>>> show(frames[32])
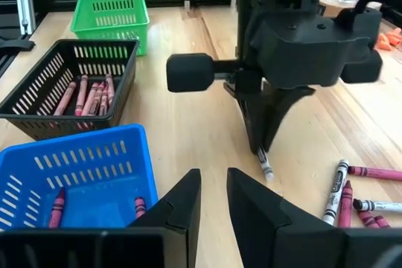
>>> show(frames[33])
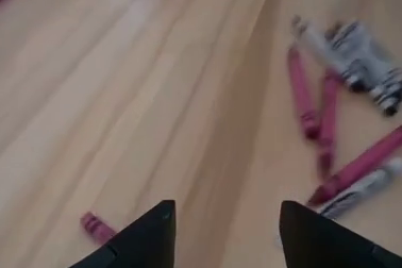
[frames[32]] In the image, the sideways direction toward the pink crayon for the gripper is right.
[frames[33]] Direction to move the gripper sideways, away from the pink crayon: left.
